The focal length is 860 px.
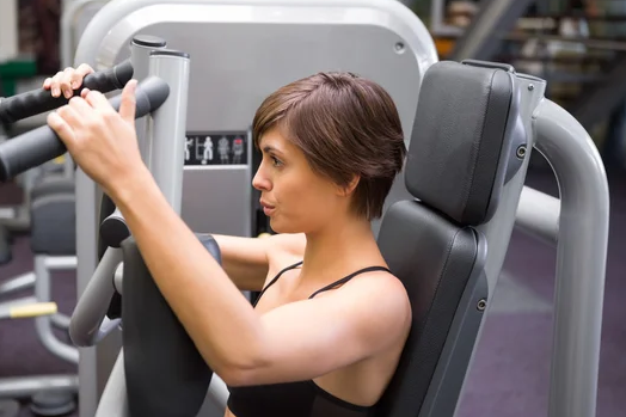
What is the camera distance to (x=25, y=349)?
10.2ft

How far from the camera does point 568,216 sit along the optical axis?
117 cm

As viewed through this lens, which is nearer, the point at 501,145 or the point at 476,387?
the point at 501,145

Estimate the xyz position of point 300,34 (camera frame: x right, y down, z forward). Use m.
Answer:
(-0.02, -0.32, 1.57)

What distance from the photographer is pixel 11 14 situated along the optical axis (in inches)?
304

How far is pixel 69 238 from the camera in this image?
2746 mm

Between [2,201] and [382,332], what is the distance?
4.95m

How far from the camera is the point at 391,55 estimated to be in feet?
5.36

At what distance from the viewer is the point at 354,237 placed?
43.7 inches

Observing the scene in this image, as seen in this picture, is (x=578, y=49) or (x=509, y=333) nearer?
(x=509, y=333)

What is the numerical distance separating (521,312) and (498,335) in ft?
0.99

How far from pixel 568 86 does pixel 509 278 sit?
3.28 meters

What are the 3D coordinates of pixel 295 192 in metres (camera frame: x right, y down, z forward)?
(-0.02, -0.02, 1.06)

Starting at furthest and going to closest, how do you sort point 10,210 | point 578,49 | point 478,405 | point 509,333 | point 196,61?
point 578,49 > point 10,210 > point 509,333 > point 478,405 > point 196,61

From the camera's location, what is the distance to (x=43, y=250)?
2757 millimetres

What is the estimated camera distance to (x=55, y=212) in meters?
2.68

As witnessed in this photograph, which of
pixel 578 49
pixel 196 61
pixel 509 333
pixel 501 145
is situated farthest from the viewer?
pixel 578 49

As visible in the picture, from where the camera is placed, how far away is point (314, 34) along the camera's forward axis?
1.58 m

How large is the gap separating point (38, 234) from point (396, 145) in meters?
1.90

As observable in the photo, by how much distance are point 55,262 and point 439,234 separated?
2021 mm

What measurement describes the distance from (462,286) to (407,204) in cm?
18

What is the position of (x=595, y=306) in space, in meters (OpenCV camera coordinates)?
(0.38, 0.13, 1.17)
